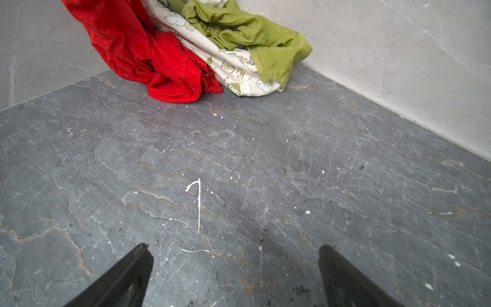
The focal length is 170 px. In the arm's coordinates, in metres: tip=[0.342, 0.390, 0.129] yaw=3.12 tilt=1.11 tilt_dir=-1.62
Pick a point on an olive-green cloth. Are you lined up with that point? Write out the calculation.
Olive-green cloth: pixel (278, 47)
Where the gripper would land if lowered straight down: (227, 271)
Gap right in the image: about 0.084 m
Gap up in the image: about 0.300 m
Image right, in the arm's axes = (cos(yaw), sin(yaw)) = (cos(3.12), sin(3.12)) = (-1.000, 0.022)
Image up, in the arm's axes = (-sin(yaw), cos(yaw)) = (-0.022, -1.000)
Move = gap right * image right + gap up * image up = 0.084 * (-1.000, 0.022) + 0.300 * (-0.022, -1.000) = (-0.091, -0.298) m
New position = tip + move = (0.342, 0.390) + (-0.091, -0.298) = (0.251, 0.092) m
Distance to move = sqrt((-0.091)^2 + (-0.298)^2) = 0.312 m
Lined up (within 0.02 m)? 0.312 >= 0.02, so no
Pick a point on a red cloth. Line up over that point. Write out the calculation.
Red cloth: pixel (145, 54)
Where the gripper would land if lowered straight down: (227, 271)
Gap right in the image: about -0.138 m
Gap up in the image: about 0.273 m
Image right, in the arm's axes = (cos(yaw), sin(yaw)) = (cos(3.12), sin(3.12)) = (-1.000, 0.022)
Image up, in the arm's axes = (-sin(yaw), cos(yaw)) = (-0.022, -1.000)
Move = gap right * image right + gap up * image up = -0.138 * (-1.000, 0.022) + 0.273 * (-0.022, -1.000) = (0.132, -0.276) m
New position = tip + move = (0.342, 0.390) + (0.132, -0.276) = (0.474, 0.114) m
Distance to move = sqrt(0.132^2 + (-0.276)^2) = 0.306 m
Already lined up (within 0.02 m)? 0.306 >= 0.02, so no
